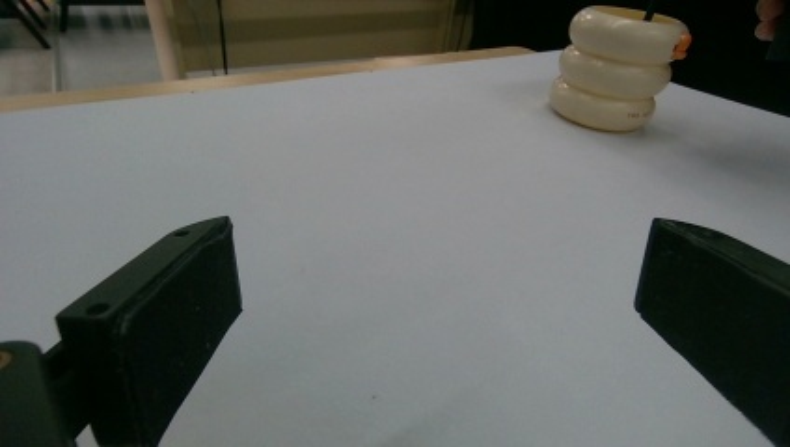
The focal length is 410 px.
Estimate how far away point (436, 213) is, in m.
0.260
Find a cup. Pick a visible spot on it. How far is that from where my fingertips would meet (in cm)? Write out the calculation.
Where the fingertips would meet: at (431, 230), depth ~ 11.2 cm
Cup: at (621, 51), depth ~ 35.5 cm
Forward = object depth - fingertip depth = 35.5 - 11.2 = 24.3 cm
Right of the fingertips ~ 19.0 cm
Down from the fingertips ~ -15.5 cm
Straight-line distance = sqrt(forward**2 + right**2 + down**2) = sqrt(24.3**2 + 19.0**2 + (-15.5)**2) = 34.5 cm
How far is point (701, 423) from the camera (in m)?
0.161
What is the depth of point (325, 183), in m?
0.275
